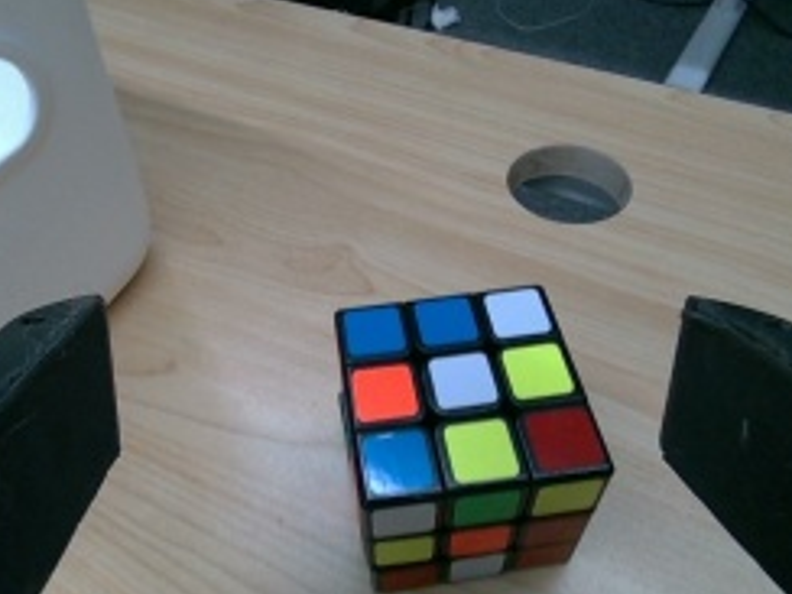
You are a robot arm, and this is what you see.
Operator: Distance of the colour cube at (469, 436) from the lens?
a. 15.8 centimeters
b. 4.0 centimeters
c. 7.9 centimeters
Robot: a.
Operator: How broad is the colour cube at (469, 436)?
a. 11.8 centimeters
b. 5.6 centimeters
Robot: b.
